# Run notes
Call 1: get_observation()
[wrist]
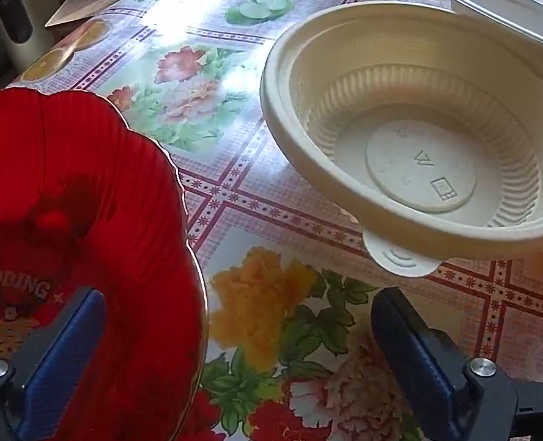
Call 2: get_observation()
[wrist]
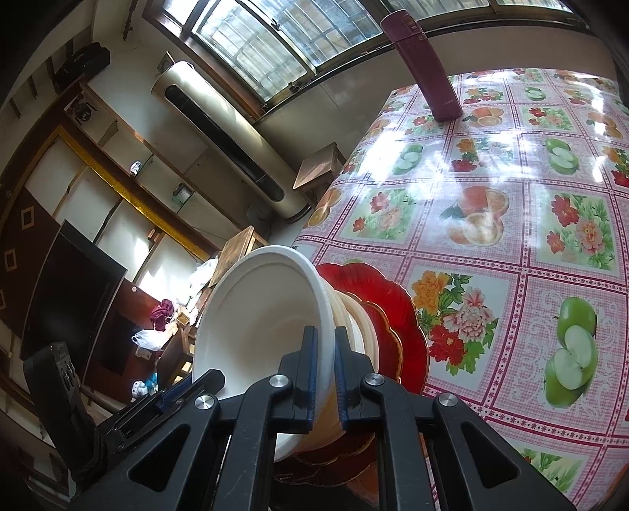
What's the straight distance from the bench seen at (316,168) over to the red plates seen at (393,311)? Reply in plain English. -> Straight-line distance, the bench seen at (316,168) to the red plates seen at (393,311): 127.7 cm.
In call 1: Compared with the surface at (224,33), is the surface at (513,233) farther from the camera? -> no
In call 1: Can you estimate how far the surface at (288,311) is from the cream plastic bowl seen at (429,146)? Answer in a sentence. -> The distance from the cream plastic bowl seen at (429,146) to the surface at (288,311) is 10.6 cm.
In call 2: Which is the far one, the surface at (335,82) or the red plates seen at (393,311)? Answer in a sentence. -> Looking at the surface at (335,82) and the red plates seen at (393,311), the one further back is the surface at (335,82).
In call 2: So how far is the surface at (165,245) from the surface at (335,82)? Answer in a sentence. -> A string stretched from the surface at (165,245) to the surface at (335,82) would measure 172.2 cm.
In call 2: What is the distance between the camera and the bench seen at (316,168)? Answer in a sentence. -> The range from the camera to the bench seen at (316,168) is 129.5 cm.
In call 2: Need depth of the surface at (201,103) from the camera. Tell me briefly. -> The surface at (201,103) is at a depth of 127.4 cm.
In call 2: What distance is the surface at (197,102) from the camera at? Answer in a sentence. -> From where the picture was taken, the surface at (197,102) is about 125.6 cm away.
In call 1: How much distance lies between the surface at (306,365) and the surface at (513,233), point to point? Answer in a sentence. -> From the surface at (306,365) to the surface at (513,233) it is 7.7 cm.
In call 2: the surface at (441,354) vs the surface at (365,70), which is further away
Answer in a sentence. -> Comparing the surface at (441,354) with the surface at (365,70), the object at greater depth is the surface at (365,70).
